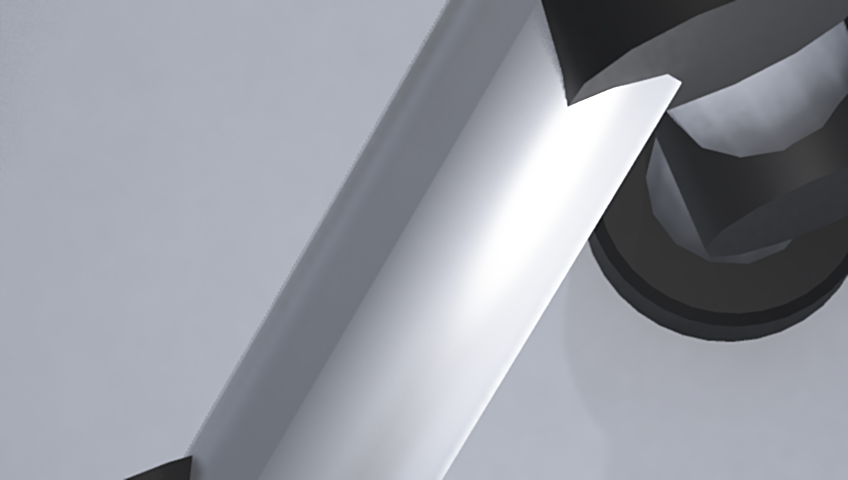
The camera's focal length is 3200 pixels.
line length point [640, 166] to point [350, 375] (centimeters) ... 37.1
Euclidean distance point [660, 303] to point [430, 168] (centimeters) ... 36.8
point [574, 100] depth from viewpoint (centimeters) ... 78.3
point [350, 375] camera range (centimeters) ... 80.8
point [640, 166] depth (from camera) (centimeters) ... 116.1
